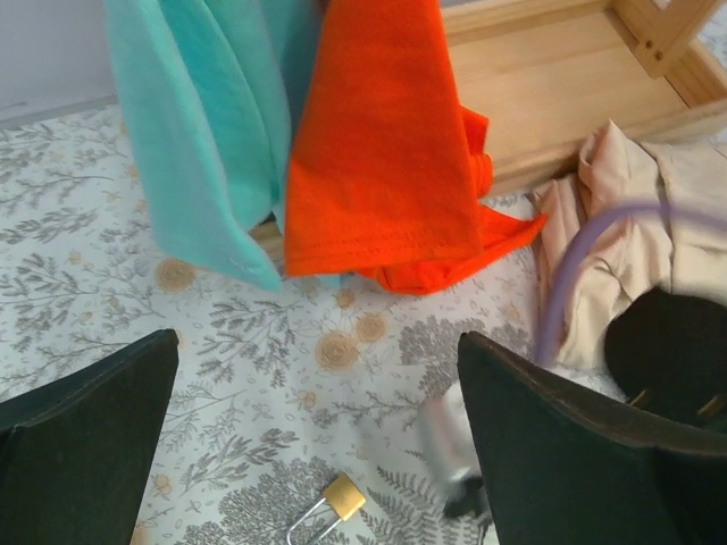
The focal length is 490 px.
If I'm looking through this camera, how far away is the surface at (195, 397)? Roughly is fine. 44 centimeters
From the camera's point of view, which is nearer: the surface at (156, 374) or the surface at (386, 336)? the surface at (156, 374)
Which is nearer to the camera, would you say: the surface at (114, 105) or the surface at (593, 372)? the surface at (593, 372)
